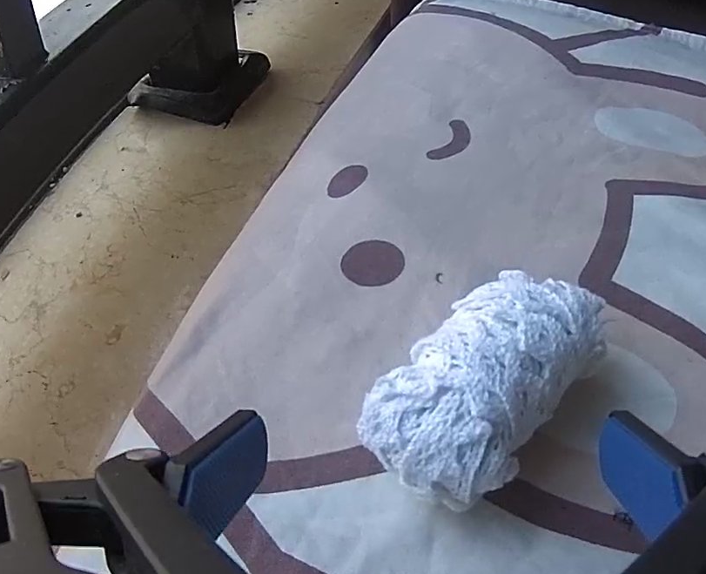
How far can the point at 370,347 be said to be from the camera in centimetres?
23.0

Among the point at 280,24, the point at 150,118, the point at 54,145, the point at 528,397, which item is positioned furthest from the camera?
the point at 280,24

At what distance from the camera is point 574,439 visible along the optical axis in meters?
0.20

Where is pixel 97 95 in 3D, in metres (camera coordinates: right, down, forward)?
(-0.130, -0.094, 0.299)

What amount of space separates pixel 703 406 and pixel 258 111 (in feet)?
1.09

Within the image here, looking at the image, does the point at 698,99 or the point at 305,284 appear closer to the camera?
the point at 305,284

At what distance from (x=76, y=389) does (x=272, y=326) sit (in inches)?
4.56

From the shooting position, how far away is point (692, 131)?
1.006ft

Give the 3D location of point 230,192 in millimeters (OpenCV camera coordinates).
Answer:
(-72, -54, 371)

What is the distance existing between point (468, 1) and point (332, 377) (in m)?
0.30

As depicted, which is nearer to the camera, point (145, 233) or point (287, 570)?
point (287, 570)

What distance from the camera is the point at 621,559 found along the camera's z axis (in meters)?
0.17

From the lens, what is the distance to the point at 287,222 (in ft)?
0.92

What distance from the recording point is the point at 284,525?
18.9 centimetres

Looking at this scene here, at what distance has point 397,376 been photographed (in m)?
0.18

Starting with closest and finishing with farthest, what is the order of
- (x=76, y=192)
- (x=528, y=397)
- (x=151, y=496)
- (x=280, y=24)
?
(x=151, y=496) → (x=528, y=397) → (x=76, y=192) → (x=280, y=24)

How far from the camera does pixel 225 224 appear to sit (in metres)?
0.35

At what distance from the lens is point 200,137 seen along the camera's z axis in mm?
406

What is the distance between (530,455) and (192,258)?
0.690 ft

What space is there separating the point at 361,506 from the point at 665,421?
0.11 meters

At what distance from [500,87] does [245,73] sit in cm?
19.2

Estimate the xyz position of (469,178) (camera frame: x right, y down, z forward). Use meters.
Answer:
(0.052, -0.049, 0.285)

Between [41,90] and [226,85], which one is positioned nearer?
[41,90]
